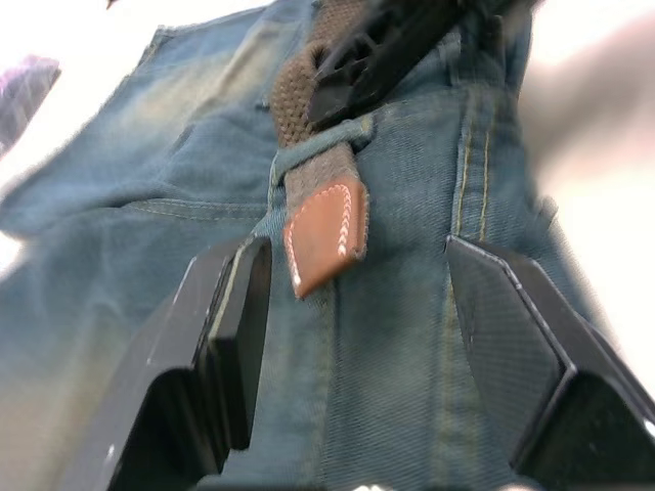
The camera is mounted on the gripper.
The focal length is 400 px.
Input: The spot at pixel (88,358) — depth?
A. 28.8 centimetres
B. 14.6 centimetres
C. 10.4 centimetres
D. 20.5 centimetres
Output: D
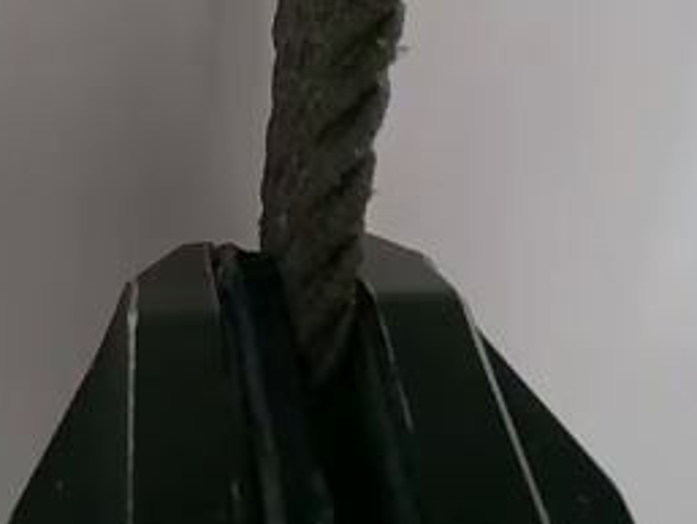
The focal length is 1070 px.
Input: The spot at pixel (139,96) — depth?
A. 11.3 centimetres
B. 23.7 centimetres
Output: A
